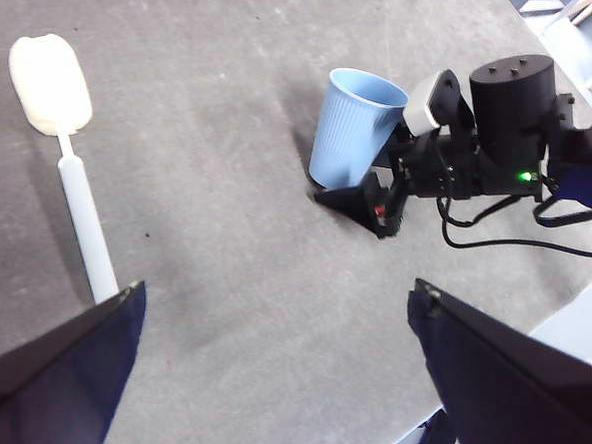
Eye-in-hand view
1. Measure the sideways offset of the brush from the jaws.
left 16.0cm
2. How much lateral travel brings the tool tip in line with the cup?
right 6.8cm
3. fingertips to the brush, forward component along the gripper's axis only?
roughly 23.8cm
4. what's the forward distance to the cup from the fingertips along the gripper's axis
roughly 32.3cm
